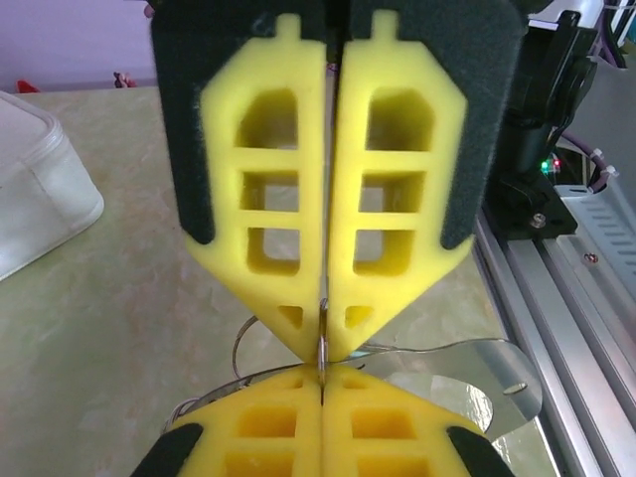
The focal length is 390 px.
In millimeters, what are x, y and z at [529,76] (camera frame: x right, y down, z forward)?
(163, -125, 298)

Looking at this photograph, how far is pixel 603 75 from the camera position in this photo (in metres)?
0.565

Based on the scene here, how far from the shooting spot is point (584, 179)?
1.296ft

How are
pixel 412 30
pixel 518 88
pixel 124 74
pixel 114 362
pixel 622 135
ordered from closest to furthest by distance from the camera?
pixel 412 30 < pixel 114 362 < pixel 518 88 < pixel 622 135 < pixel 124 74

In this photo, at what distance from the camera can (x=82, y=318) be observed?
0.303 meters

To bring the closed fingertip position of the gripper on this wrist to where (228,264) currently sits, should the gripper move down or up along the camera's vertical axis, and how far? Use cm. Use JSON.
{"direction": "up", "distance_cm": 2.5}

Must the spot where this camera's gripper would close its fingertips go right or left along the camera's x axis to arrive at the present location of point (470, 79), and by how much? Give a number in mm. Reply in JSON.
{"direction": "right", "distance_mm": 22}

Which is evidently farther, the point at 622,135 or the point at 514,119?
the point at 622,135

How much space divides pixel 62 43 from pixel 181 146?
74.7 centimetres

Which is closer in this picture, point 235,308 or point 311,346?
point 311,346

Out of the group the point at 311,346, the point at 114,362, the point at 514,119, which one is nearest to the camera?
the point at 311,346

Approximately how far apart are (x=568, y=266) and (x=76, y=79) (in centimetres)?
77.4

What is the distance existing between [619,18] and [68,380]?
2.654 ft

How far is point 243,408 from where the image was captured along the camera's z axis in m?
0.071

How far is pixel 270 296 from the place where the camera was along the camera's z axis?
7.7 cm

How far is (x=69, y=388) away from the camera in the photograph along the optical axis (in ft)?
0.861

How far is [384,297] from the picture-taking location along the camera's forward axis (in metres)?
0.077

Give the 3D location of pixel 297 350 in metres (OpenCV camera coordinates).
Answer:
(-0.004, 0.024, 0.083)

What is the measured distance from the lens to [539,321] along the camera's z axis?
284mm

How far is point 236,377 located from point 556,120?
1.041ft

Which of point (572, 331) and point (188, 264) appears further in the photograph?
point (188, 264)

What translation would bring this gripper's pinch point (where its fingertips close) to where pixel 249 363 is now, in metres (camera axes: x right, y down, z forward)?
(-0.048, 0.057, 0.174)

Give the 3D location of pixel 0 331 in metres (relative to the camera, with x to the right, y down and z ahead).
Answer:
(-0.245, 0.072, 0.298)

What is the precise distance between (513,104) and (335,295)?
31.3 cm

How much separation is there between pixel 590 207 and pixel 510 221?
0.092 m

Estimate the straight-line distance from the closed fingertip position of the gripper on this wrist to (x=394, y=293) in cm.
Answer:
3.0

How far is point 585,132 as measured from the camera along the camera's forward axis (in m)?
0.456
